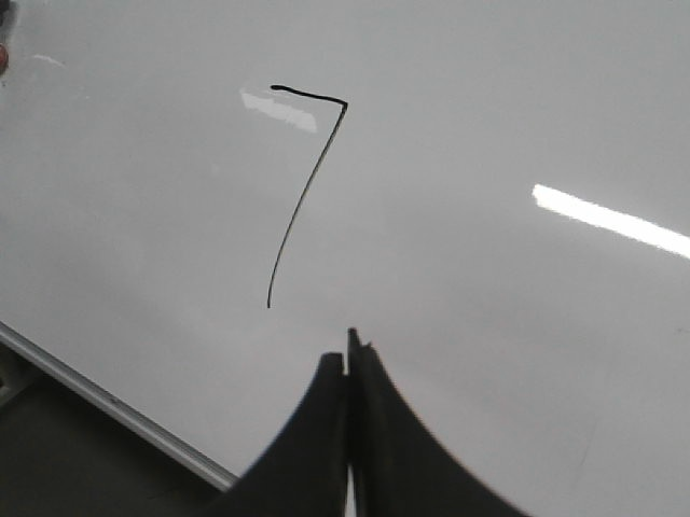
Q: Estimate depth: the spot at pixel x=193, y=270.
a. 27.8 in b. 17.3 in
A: b.
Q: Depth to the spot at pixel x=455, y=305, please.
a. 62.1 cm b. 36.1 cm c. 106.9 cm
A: b.
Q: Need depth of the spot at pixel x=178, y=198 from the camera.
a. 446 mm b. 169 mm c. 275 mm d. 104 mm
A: a.
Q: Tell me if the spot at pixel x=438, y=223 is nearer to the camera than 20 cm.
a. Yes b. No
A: b.
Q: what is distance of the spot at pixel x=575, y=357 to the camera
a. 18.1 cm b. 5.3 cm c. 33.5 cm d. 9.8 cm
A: c.
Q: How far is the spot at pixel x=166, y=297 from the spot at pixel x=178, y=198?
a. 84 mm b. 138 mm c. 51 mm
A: a.
